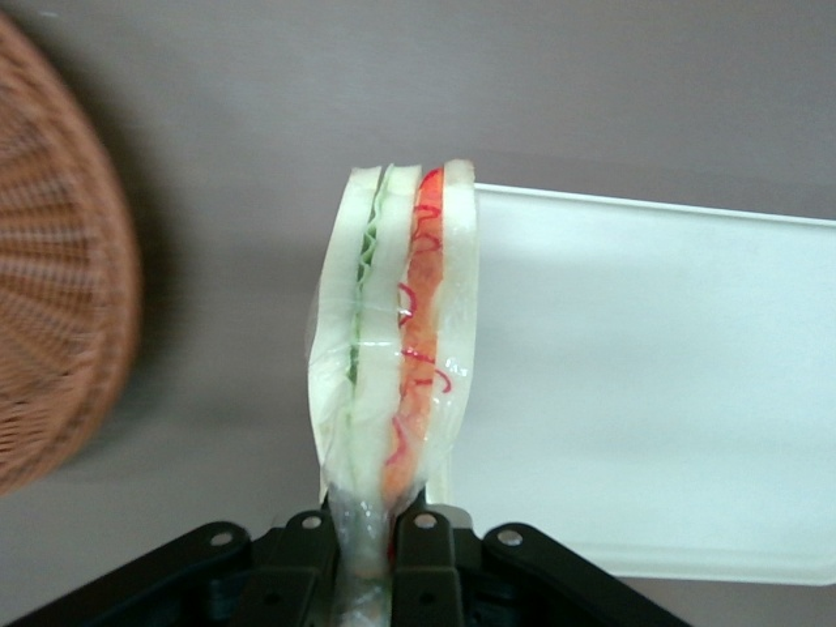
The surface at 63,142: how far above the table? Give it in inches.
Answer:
Measured up from the table, the surface at 63,142 is at 2.3 inches.
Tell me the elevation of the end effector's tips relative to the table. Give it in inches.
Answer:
The tool tip's height over the table is 6.3 inches.
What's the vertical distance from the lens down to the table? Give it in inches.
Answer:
The lens's height over the table is 12.0 inches.
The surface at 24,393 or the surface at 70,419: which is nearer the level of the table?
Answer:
The one that's lower is the surface at 24,393.
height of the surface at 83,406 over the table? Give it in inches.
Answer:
Relative to the table, the height of the surface at 83,406 is 2.3 inches.
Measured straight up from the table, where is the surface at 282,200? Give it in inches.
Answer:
Measured up from the table, the surface at 282,200 is at 0.0 inches.
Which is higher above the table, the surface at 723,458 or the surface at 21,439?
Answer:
The one that's higher is the surface at 21,439.
